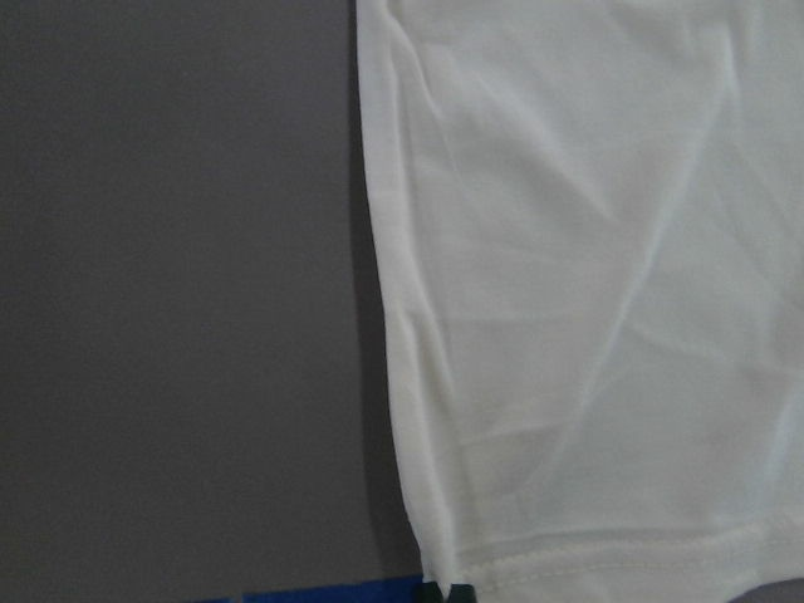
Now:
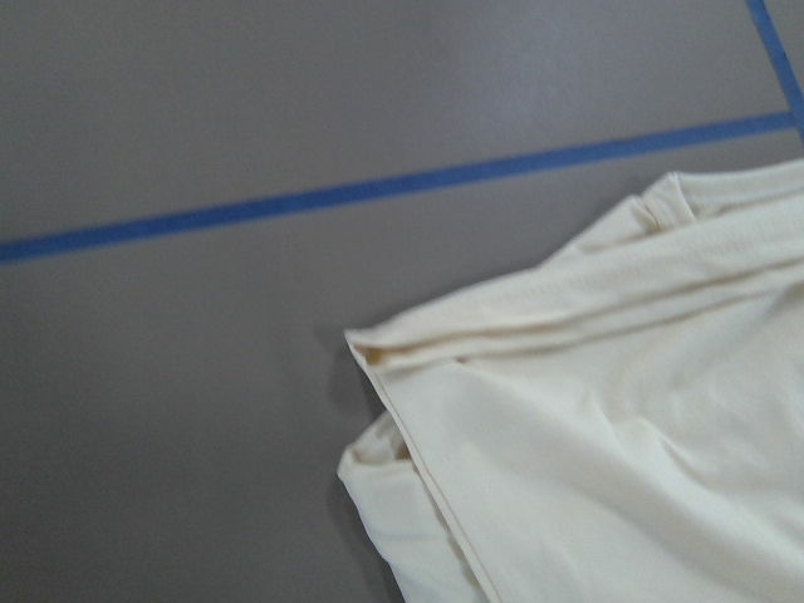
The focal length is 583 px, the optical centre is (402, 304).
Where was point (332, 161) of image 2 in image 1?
out of view
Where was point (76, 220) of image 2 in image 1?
out of view
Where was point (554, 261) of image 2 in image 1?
out of view
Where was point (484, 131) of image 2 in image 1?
out of view
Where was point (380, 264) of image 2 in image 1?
out of view
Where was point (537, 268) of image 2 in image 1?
out of view
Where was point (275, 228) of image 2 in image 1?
out of view
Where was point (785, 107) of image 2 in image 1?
out of view
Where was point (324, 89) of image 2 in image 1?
out of view
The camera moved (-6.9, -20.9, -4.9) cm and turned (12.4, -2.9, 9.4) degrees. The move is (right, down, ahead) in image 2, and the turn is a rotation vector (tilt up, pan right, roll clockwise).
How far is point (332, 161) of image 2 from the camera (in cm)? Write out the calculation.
In image 1: out of view, so can't triangulate
Depth: about 27.1 cm
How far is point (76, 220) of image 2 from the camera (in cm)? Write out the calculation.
In image 1: out of view, so can't triangulate
Depth: about 25.8 cm
